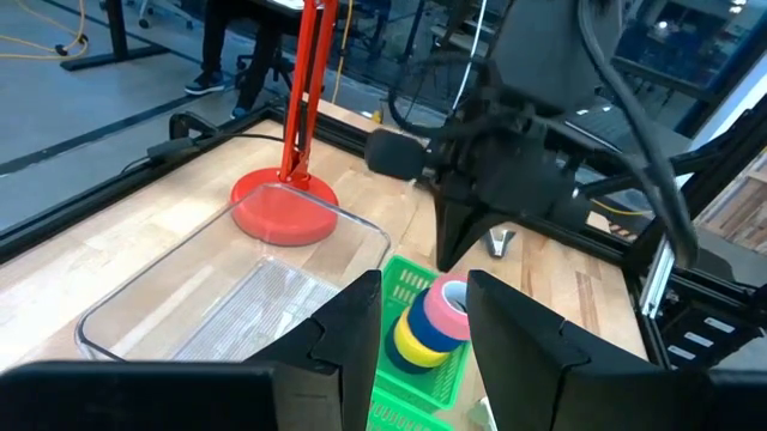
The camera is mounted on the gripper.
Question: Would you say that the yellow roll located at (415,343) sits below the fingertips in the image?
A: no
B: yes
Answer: B: yes

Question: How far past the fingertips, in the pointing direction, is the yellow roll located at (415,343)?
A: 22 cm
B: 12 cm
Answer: A: 22 cm

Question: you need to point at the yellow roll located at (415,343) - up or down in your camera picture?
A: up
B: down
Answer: B: down

